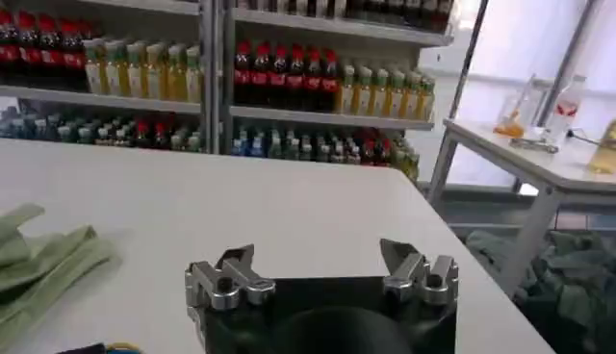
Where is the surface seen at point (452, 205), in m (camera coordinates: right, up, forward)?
(0.996, -0.157, 2.246)

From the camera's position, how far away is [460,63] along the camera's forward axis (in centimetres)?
180.7

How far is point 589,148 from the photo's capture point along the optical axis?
1.072 meters

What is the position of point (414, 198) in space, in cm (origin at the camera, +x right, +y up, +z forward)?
(18.4, -2.8, 57.2)

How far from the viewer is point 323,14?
122.8 cm

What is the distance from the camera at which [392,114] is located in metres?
1.371

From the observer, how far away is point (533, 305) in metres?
1.151

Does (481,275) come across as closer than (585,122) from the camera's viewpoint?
Yes

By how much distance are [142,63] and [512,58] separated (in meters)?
2.031

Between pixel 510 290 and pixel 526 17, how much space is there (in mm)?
1739

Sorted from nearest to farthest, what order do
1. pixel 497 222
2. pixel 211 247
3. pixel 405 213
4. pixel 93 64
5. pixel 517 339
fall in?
pixel 517 339 → pixel 211 247 → pixel 405 213 → pixel 93 64 → pixel 497 222

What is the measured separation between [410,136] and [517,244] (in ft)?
3.804

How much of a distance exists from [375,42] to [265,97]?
2.112 ft

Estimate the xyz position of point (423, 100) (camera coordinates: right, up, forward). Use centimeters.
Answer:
(47.7, 35.2, 135.5)

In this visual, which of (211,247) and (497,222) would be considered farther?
(497,222)

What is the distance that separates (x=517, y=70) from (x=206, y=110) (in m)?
1.893

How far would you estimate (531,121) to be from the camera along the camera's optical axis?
112.0 cm

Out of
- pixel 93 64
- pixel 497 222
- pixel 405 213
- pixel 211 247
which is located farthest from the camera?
pixel 497 222

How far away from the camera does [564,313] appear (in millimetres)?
1125

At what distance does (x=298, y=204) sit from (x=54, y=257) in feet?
1.003

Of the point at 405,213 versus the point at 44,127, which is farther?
the point at 44,127

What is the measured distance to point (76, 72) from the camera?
1199mm

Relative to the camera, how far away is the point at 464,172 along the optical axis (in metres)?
2.240
